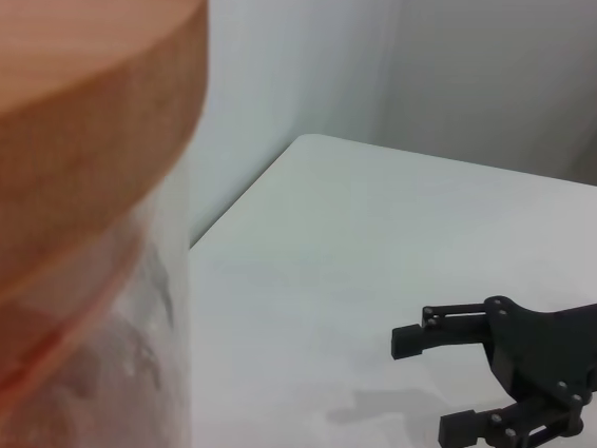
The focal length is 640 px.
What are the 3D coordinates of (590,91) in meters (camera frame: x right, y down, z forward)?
(0.546, -0.249, 1.223)

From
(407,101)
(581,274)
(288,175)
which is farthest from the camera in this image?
(407,101)

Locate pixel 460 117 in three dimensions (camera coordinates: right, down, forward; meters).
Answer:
(0.328, -0.216, 1.314)

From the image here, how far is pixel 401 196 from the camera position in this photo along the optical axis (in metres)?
0.690

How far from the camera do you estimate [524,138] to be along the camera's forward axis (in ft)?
4.280

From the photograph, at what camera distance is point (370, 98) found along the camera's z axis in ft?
3.777

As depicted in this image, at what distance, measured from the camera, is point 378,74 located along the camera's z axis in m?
1.160

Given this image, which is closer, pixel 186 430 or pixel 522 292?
pixel 186 430

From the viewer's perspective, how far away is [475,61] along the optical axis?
1.243 m

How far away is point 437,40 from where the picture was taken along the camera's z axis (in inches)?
48.81

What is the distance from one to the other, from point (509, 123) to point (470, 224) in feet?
2.363

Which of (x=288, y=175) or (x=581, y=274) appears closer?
(x=581, y=274)

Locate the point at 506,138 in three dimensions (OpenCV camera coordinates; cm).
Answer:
(42.1, -17.3, 131.3)

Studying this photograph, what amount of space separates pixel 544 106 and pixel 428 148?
0.775 ft

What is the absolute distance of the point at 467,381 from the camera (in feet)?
1.517

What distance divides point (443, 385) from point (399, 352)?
136mm

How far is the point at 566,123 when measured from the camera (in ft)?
4.159

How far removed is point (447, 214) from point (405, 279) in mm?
132

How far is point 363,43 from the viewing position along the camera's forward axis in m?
1.008

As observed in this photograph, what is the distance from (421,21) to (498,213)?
669mm

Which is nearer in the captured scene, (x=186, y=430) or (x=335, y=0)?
(x=186, y=430)

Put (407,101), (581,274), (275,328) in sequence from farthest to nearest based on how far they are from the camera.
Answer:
(407,101) → (581,274) → (275,328)

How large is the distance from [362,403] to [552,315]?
15.0cm
